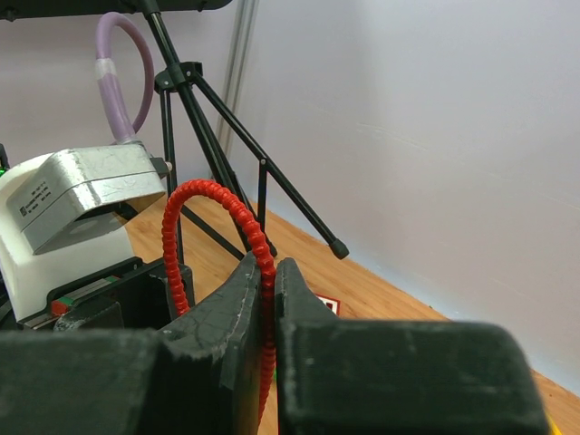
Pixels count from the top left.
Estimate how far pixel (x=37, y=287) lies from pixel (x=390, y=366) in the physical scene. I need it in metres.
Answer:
0.156 m.
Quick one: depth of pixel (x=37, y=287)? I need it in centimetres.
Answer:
14.7 cm.
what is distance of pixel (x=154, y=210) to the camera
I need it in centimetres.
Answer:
72.3 cm.
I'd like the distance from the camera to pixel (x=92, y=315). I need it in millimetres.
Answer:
142 mm.
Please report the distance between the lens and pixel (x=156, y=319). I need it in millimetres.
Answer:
183 mm.
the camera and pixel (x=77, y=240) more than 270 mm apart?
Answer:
Nope.
